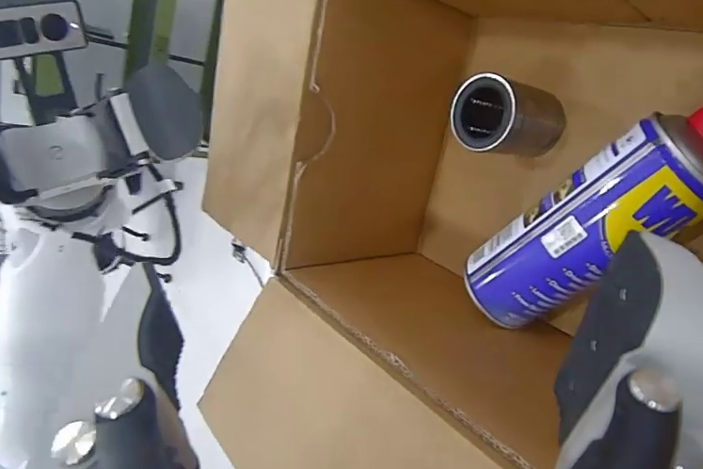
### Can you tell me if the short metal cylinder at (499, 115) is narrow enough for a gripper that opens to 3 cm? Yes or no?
No

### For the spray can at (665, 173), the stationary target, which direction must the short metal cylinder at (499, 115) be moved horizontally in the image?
Right

